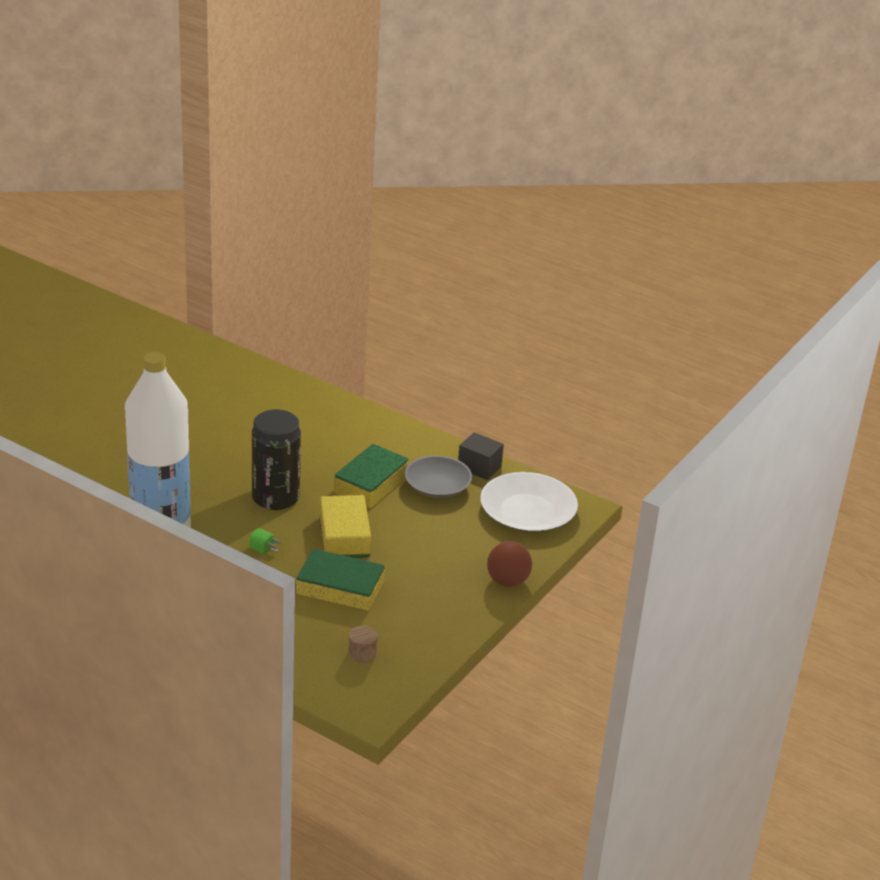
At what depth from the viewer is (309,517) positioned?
261.1cm

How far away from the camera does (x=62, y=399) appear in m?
2.838

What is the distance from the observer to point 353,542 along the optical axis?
8.261ft

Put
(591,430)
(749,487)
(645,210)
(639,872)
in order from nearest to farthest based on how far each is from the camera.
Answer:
1. (749,487)
2. (639,872)
3. (591,430)
4. (645,210)

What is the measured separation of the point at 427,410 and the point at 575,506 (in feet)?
5.469

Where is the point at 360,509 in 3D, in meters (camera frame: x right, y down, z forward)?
(-0.120, 0.104, 2.569)

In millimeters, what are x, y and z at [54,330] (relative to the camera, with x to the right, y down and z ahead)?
(-684, -194, 3016)

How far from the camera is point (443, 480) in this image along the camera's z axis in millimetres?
2707

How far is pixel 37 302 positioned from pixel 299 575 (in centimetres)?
94.7

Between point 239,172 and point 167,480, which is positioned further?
point 239,172

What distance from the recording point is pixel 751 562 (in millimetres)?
2155

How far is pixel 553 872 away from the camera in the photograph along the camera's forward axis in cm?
306.3

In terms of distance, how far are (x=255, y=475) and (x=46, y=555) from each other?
23.44 inches

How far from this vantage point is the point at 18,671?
219.2cm

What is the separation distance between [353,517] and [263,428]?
0.190 metres

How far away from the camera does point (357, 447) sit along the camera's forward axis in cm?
277.4

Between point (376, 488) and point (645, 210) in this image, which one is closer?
point (376, 488)
